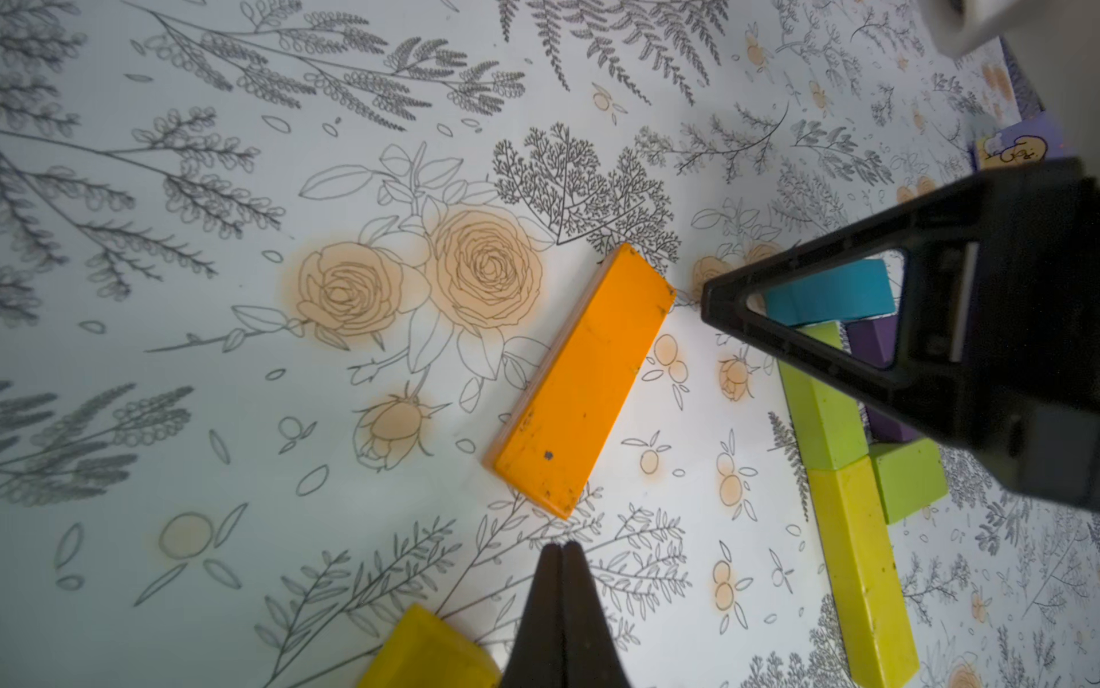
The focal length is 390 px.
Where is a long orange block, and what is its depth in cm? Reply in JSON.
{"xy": [580, 382], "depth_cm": 12.2}
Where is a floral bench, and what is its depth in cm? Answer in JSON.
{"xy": [178, 298], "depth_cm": 9.4}
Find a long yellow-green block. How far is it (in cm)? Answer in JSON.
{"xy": [863, 571], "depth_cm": 16.7}
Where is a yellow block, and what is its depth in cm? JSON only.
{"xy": [428, 652], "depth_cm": 9.2}
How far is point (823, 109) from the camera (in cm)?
24.5
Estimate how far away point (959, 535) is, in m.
0.23
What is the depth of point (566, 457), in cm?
11.5
